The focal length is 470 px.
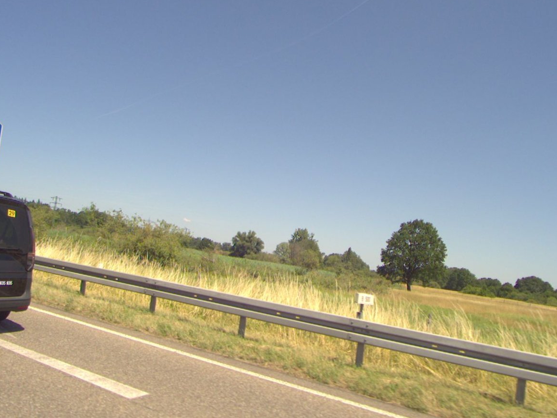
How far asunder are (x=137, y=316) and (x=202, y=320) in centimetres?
167

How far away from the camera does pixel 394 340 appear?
6242 millimetres

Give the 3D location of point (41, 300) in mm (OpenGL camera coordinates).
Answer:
(-2758, -1025, -5396)

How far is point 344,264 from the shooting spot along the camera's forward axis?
7822cm

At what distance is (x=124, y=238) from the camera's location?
4120 centimetres

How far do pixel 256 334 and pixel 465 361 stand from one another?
352 cm

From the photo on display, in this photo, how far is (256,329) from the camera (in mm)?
9234

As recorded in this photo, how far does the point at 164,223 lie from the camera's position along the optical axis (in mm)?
41286

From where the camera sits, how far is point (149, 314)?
327 inches

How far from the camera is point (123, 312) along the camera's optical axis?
325 inches

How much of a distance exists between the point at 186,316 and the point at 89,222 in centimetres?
5415

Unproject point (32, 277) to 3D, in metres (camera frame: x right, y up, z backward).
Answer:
(-2.84, -0.76, -5.38)

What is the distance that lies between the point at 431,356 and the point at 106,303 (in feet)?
19.4

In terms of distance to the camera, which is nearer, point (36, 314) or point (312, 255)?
point (36, 314)

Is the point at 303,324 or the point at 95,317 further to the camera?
the point at 95,317

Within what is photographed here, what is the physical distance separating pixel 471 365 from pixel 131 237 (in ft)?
126

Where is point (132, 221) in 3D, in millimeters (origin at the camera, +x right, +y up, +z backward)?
(-13033, -1127, -42235)

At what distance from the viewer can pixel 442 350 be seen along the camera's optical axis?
592cm

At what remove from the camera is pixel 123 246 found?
41.2 metres

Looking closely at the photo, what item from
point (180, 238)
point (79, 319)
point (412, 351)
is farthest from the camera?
point (180, 238)

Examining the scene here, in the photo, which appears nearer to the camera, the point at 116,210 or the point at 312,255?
the point at 116,210

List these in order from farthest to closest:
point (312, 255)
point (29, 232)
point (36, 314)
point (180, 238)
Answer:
1. point (312, 255)
2. point (180, 238)
3. point (29, 232)
4. point (36, 314)

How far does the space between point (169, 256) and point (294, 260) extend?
1333 inches
